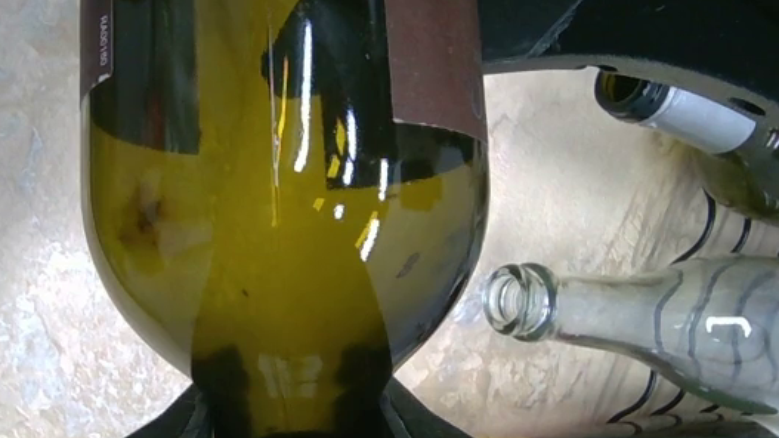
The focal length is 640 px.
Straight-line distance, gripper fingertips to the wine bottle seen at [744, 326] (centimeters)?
25.6 centimeters.
